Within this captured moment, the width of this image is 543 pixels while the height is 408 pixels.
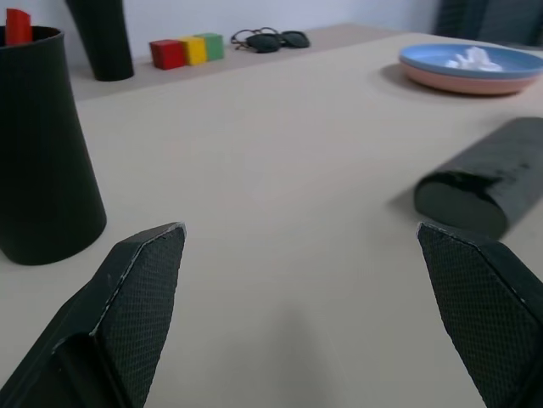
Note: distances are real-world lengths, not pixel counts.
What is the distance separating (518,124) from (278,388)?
0.280 meters

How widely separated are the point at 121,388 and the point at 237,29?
0.818m

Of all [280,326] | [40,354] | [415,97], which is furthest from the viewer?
[415,97]

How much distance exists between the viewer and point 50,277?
0.628ft

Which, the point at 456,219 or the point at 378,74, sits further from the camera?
the point at 378,74

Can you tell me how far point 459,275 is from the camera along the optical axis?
81mm

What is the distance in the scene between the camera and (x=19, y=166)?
163 millimetres

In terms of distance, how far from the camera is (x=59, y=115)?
0.169 metres

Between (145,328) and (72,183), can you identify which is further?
(72,183)

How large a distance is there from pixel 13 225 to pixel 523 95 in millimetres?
543

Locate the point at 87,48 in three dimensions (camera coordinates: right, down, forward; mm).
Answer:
(-274, -232, 489)

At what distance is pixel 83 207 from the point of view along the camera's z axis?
19.8cm

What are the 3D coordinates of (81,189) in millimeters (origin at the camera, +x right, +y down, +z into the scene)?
(-112, -9, 194)

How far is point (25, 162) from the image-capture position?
0.538 ft

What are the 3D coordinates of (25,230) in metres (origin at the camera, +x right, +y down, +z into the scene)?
(-0.137, 0.014, 0.183)

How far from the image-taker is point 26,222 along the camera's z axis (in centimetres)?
18.0

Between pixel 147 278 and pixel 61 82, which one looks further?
pixel 61 82

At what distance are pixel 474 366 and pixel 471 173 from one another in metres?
0.160

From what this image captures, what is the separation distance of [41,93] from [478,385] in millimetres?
199

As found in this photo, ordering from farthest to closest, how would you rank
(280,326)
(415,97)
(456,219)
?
(415,97) → (456,219) → (280,326)

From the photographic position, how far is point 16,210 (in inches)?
6.87

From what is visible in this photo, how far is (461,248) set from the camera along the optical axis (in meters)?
0.080

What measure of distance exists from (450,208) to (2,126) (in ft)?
0.817
